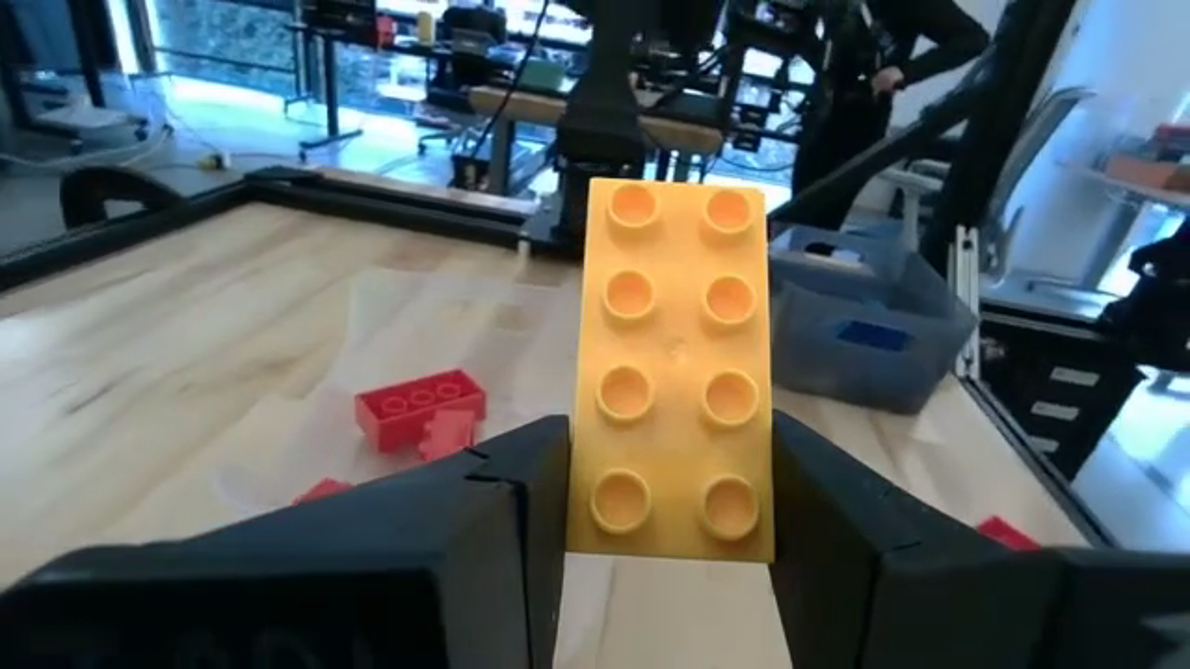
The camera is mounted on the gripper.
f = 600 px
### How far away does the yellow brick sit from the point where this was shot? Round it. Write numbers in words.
Four inches.

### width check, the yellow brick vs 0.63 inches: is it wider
Yes.

